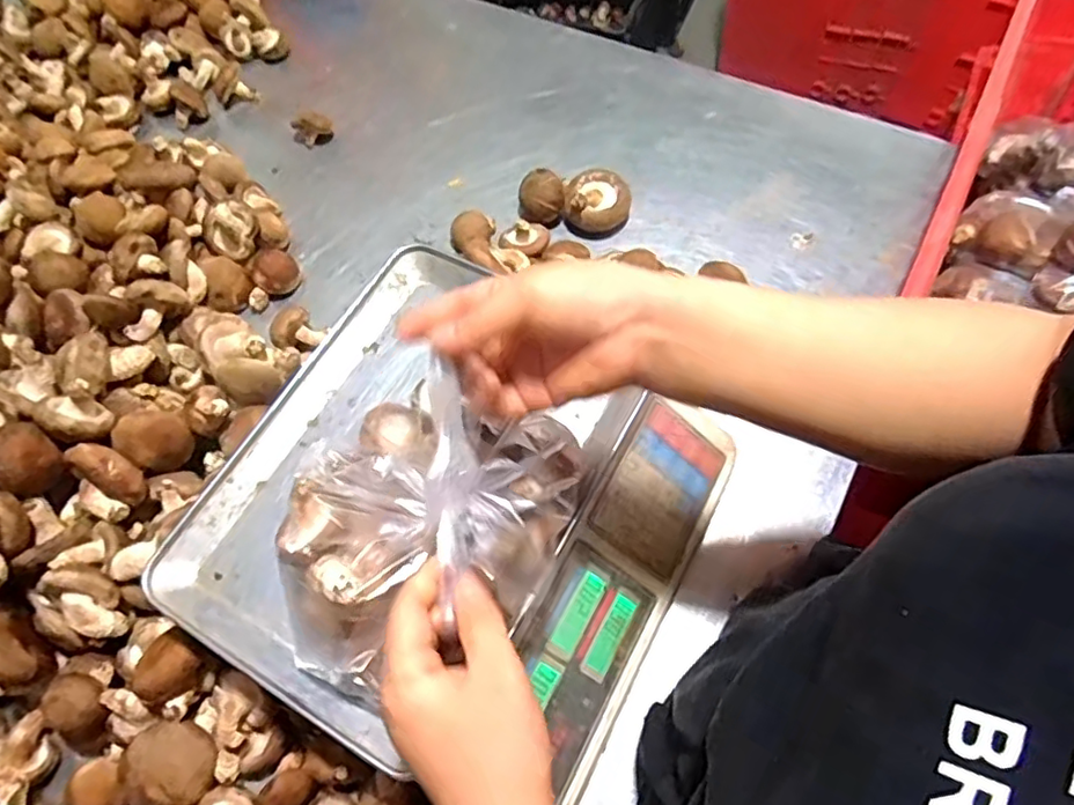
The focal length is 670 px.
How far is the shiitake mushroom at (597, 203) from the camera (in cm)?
69.3
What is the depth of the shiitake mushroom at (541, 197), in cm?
69.1
